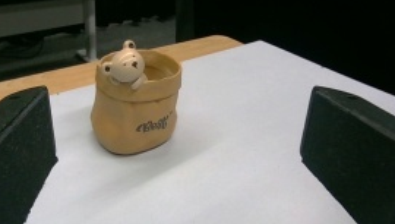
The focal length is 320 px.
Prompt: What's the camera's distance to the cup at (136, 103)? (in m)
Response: approx. 0.267 meters

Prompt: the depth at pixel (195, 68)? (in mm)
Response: approx. 482 millimeters

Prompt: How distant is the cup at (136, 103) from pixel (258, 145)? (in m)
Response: approx. 0.144 meters

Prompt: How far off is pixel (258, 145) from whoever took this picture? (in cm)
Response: approx. 34.4 centimeters

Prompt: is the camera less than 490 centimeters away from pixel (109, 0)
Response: yes

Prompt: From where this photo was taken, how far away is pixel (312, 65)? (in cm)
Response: approx. 54.9 centimeters

